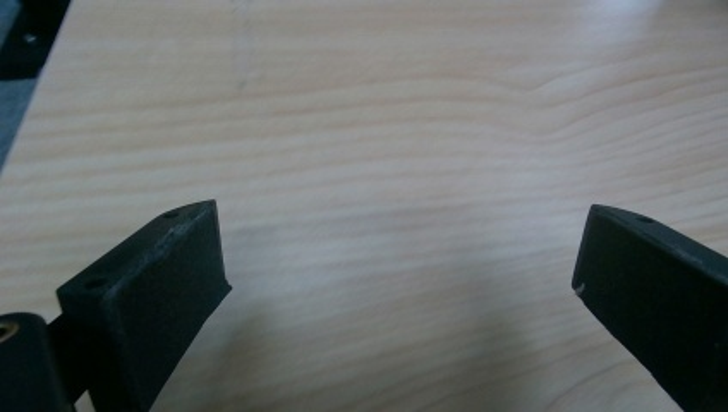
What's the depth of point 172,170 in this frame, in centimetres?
13.8 cm.
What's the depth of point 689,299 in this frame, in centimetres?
6.5 cm.
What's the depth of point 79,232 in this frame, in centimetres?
12.4 cm.
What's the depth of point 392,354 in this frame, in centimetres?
10.8 cm.
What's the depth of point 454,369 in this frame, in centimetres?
10.6 cm.
